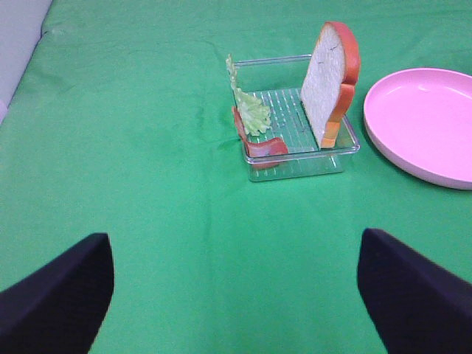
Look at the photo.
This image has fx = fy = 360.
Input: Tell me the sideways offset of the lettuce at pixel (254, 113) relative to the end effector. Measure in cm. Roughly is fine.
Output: 3 cm to the right.
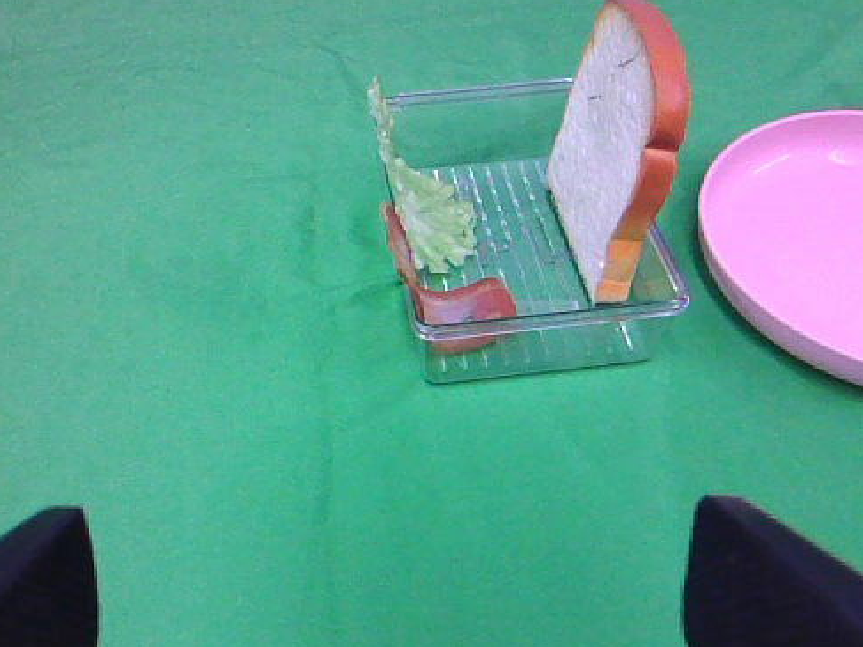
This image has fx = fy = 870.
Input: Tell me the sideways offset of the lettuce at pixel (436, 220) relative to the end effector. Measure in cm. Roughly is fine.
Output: 3 cm to the right.
